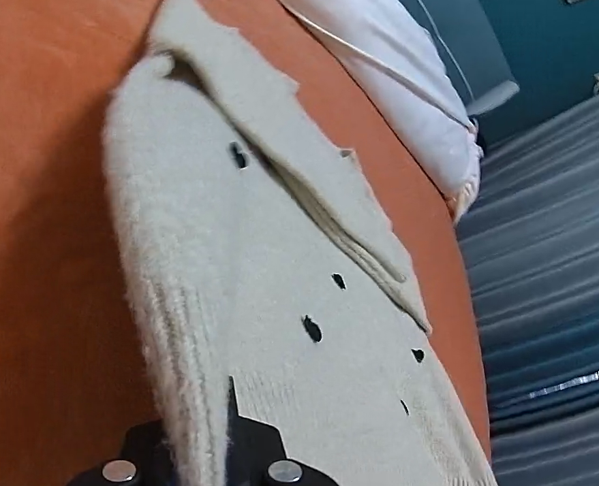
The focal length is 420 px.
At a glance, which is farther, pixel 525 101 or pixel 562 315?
pixel 525 101

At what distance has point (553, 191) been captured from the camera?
1968mm

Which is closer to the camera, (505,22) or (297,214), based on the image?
(297,214)

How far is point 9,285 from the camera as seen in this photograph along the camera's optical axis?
0.169 meters

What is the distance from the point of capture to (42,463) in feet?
0.485

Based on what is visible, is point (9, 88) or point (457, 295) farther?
point (457, 295)

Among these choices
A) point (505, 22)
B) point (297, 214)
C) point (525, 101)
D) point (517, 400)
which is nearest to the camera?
point (297, 214)

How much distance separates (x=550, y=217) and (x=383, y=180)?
5.060 feet

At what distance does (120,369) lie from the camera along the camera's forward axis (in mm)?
208

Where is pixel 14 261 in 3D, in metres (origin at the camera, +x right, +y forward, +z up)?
(-0.142, 0.176, -0.007)

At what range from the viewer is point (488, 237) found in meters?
2.114

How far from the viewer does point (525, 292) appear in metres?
1.796

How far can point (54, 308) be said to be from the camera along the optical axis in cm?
18.7

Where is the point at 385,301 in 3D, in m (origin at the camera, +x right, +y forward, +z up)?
(0.108, 0.513, -0.071)

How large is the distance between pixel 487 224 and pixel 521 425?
1.093 metres

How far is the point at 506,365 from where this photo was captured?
65.08 inches

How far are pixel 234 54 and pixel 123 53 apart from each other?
14.9 centimetres

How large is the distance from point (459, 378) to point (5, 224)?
0.962m

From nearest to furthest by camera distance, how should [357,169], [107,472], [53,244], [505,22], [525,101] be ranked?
[107,472], [53,244], [357,169], [505,22], [525,101]

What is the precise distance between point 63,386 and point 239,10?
2.044 ft

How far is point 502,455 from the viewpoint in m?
1.411

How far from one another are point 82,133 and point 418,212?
0.936 m

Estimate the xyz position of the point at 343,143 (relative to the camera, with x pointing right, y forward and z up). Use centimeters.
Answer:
(8.0, 72.2, 17.2)
